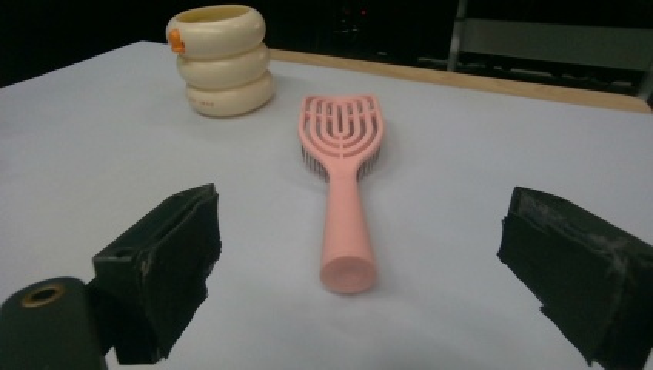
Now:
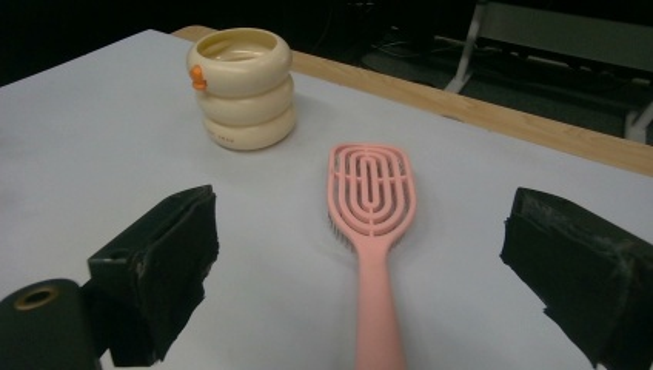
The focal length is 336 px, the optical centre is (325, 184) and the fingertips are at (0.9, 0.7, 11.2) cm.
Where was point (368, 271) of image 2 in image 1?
[337, 183]
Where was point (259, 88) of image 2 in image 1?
[234, 49]
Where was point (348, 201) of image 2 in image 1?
[319, 132]
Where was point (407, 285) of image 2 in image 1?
[379, 205]
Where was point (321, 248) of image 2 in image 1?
[295, 181]
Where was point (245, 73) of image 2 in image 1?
[220, 33]
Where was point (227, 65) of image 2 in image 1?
[203, 27]
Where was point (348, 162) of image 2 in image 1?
[320, 106]
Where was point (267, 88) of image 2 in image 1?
[242, 50]
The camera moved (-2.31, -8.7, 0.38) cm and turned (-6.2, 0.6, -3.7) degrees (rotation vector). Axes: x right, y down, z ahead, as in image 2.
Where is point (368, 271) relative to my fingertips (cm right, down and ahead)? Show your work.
Match in image 1: (337, 183)
Lens distortion: small
Corrected for the turn = (337, 183) rotated by (6.2, -0.6, 3.7) degrees = (335, 147)
Shift in y = 147 - 271 = -124 px
Pixels from centre = 147 - 184 = -37 px
Depth = (focal length * move down - pixels from centre * move ahead) / shift = (336 * (-8.7) - (-37) * 0.38) / (-124) = (-2923.2 - (-14.06)) / (-124) = -2909.14 / (-124) = 23.5 cm
Right of the camera = (x - centre x) * depth / focal length = (368 - 325) * 23.5 / 336 = 3.0 cm
Down from the camera = (y - centre y) * depth / focal length = (271 - 184) * 23.5 / 336 = 6.1 cm
Offset = (right, down, depth) - fingertips = (3.0, 6.1, 23.5) - (0.9, 0.7, 11.2) = (2.1, 5.4, 12.3) cm
Is that point where the fingertips would close? no
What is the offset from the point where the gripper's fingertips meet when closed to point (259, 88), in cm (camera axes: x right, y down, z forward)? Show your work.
Match in image 1: (234, 49)
Lens distortion: small
Corrected for the turn = (234, 49) rotated by (6.2, -0.6, 3.7) degrees = (236, -2)
Shift in y = -2 - 88 = -90 px
Pixels from centre = -2 - 184 = -186 px
Depth = (focal length * move down - pixels from centre * move ahead) / shift = (336 * (-8.7) - (-186) * 0.38) / (-90) = (-2923.2 - (-70.68)) / (-90) = -2852.52 / (-90) = 31.7 cm
Right of the camera = (x - centre x) * depth / focal length = (259 - 325) * 31.7 / 336 = -6.2 cm
Down from the camera = (y - centre y) * depth / focal length = (88 - 184) * 31.7 / 336 = -9.1 cm
Offset = (right, down, depth) - fingertips = (-6.2, -9.1, 31.7) - (0.9, 0.7, 11.2) = (-7.1, -9.8, 20.5) cm
Is that point where the fingertips would close? no
